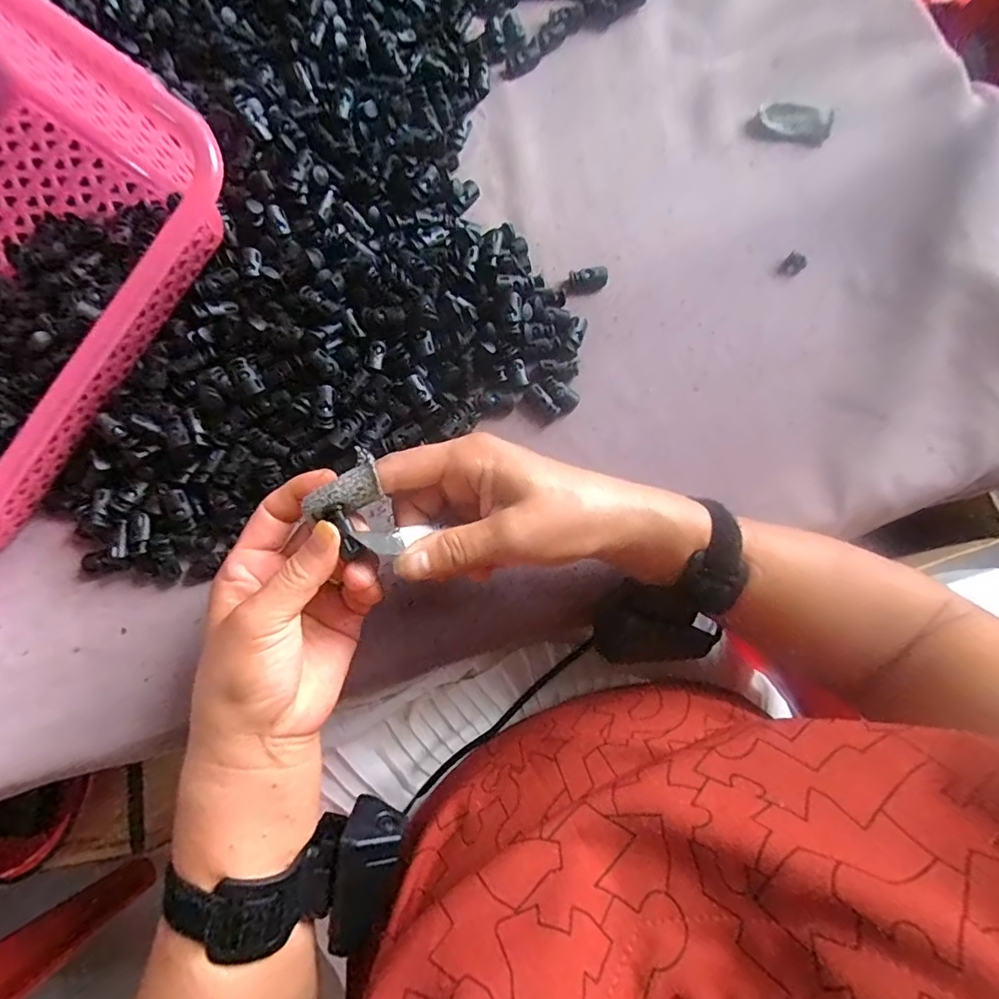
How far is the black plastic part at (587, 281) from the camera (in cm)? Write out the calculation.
Opposite edges: (560, 285), (608, 279)
Real size ≈ 3.5 cm
Size in the image = √((608 - 560)² + (285 - 279)²) = 48 px
Focal length ≈ 530 px
Depth = focal length · real size / size in the image = 530 · 3.5 / 48 = 38.6 cm
